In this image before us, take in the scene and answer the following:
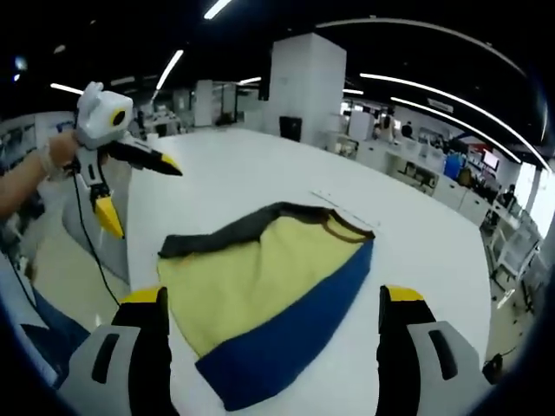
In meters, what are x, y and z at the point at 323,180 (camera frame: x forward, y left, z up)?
(0.725, -0.205, 0.114)

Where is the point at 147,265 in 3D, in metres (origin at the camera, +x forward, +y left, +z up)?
(0.291, 0.250, -0.114)

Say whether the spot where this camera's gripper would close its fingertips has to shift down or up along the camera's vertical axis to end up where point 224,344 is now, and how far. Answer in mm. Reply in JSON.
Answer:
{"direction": "down", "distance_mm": 114}

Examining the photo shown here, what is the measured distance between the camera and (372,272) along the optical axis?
32.2 centimetres

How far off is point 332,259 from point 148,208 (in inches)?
20.39

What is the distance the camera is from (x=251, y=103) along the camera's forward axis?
248.34 inches

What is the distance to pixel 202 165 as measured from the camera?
0.800 meters

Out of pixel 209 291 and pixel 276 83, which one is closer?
pixel 209 291

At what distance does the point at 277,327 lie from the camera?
21.1cm

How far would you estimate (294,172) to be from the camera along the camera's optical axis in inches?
30.95

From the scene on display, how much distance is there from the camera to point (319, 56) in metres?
2.218

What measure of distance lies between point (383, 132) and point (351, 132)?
6.801 ft

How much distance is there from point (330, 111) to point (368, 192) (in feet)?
9.484

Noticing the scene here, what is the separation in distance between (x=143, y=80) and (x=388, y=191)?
7440 millimetres

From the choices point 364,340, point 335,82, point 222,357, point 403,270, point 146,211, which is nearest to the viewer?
point 222,357

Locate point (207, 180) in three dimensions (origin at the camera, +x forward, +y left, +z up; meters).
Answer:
(0.649, 0.244, 0.104)

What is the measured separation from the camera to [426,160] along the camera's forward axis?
1.621 meters

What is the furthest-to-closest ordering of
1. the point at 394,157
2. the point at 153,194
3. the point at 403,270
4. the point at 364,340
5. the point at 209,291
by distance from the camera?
the point at 394,157 → the point at 153,194 → the point at 403,270 → the point at 209,291 → the point at 364,340

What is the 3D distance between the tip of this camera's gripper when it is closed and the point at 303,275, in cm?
20.1

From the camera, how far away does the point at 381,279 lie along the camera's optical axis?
0.996 ft

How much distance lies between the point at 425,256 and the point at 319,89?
10.073ft

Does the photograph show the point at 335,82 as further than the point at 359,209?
Yes

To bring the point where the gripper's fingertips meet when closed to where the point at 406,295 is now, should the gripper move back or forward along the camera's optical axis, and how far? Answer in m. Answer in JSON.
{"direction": "back", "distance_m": 0.054}

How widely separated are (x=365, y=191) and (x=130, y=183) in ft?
3.206

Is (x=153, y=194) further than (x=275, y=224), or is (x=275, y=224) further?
(x=153, y=194)

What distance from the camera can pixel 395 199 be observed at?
0.640 m

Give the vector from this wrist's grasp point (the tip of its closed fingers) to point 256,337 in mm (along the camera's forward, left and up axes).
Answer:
(64, 33, -109)
